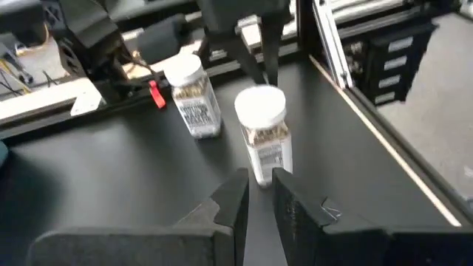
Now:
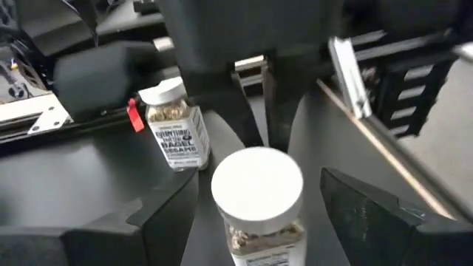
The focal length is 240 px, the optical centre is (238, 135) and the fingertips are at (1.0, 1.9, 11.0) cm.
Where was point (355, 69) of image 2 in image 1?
[340, 47]
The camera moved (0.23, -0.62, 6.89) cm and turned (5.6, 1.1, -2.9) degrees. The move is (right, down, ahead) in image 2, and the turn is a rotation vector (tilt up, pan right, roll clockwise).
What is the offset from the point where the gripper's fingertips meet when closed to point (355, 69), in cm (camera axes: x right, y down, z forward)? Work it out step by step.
Match in image 1: (340, 47)
Lens distortion: small
With the camera's turn undone = (340, 47) rotated by (-5.6, -1.1, 2.9) degrees = (335, 78)
Shift in x = 335 - 355 = -20 px
Pixels from centre = 335 - 238 = 97 px
Depth = (focal length * move right - pixels from centre * move ahead) / shift = (240 * 0.23 - 97 * 6.89) / (-20) = (55.2 - 668.33) / (-20) = -613.13 / (-20) = 30.7 cm
Right of the camera ≈ 15.1 cm
Down from the camera ≈ -8.4 cm
Offset = (right, down, depth) - fingertips = (15.1, -8.4, 30.7) - (1.0, 1.9, 11.0) = (14.1, -10.3, 19.7) cm
Is that point where the fingertips would close? no
